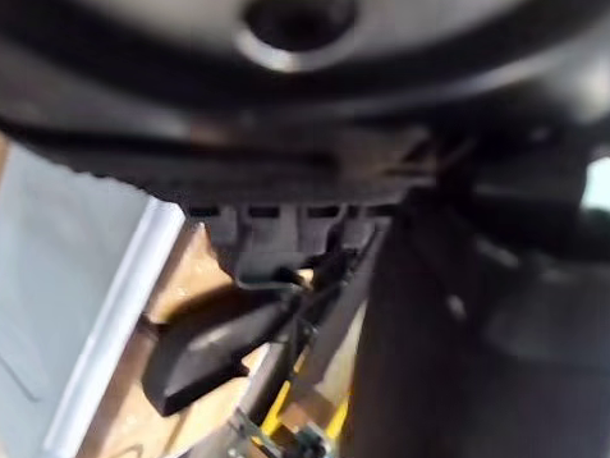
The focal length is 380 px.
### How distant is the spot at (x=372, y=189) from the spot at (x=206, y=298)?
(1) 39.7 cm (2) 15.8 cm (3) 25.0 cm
1

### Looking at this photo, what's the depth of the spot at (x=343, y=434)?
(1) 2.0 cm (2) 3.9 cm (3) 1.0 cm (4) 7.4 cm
4

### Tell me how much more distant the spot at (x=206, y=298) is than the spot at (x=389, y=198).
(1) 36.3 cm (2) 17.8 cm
1

